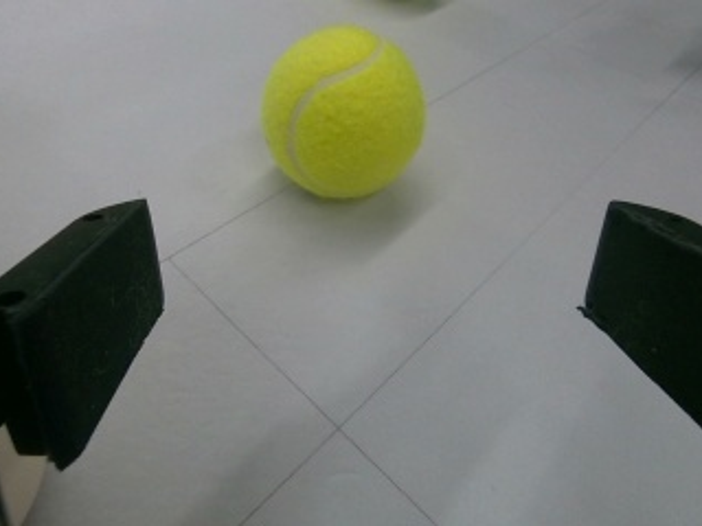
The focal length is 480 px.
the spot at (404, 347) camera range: 6.4in
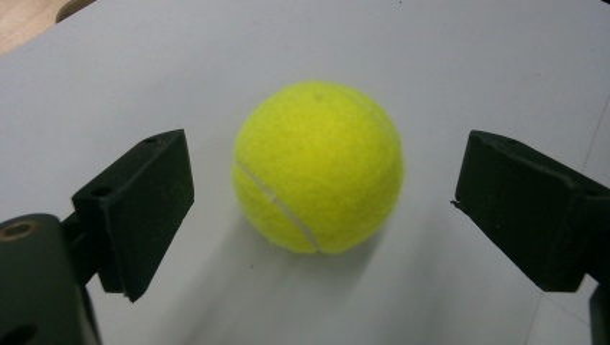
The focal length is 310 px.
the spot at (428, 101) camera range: 7.5in
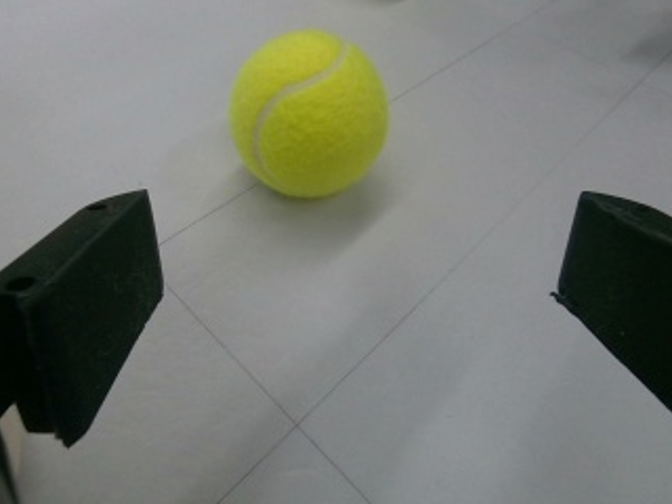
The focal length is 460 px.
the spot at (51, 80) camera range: 9.6in
